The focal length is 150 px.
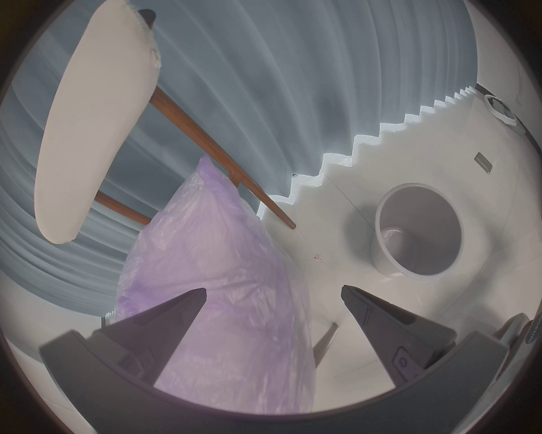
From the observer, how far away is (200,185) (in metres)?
0.188

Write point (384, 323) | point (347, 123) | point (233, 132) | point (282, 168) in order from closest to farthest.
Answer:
point (384, 323) < point (233, 132) < point (347, 123) < point (282, 168)

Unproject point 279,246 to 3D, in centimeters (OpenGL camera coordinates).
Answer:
(3.8, -13.1, -64.1)

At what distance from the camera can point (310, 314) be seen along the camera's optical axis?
45.3 cm

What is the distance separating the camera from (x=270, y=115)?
0.458m

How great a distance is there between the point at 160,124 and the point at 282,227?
60.3 centimetres

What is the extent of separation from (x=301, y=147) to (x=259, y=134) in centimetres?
16.9

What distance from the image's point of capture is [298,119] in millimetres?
419

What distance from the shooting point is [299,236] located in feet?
2.025

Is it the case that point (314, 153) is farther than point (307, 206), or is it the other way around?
point (307, 206)

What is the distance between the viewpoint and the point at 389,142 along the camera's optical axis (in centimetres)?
58.7

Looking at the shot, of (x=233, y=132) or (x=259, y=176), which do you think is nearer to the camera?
(x=233, y=132)

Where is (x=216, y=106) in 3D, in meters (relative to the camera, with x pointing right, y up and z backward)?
(-0.150, 0.301, -0.325)

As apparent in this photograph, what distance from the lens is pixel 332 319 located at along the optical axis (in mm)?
415

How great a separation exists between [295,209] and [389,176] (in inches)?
18.38

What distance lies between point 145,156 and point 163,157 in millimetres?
81

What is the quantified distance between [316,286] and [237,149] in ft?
1.880

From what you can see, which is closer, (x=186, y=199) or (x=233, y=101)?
(x=186, y=199)

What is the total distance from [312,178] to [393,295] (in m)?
0.615

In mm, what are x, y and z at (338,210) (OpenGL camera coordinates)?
(284, 28, -583)

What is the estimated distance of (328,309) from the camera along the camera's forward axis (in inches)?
17.25

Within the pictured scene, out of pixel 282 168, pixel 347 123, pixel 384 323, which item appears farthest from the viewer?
pixel 282 168

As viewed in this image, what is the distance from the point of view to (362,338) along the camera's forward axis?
340 millimetres
